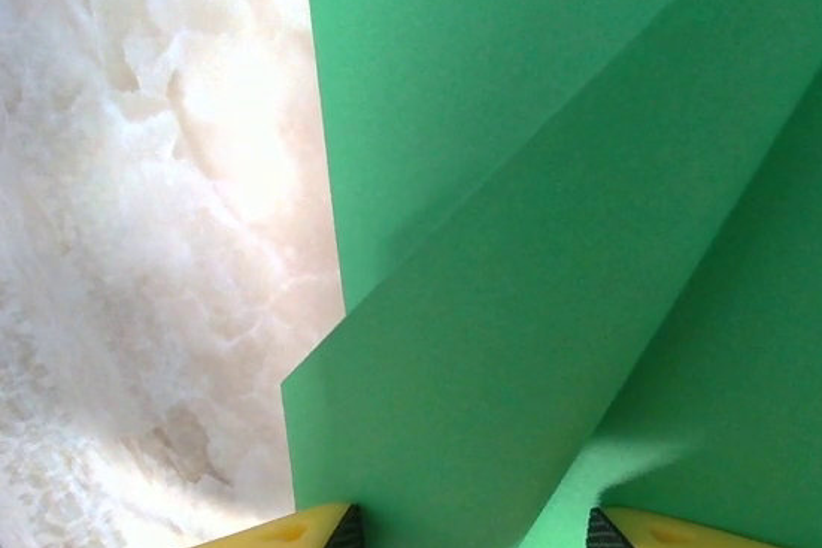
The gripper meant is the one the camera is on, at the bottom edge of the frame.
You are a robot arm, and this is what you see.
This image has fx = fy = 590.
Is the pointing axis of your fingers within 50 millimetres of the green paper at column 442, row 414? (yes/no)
Yes.
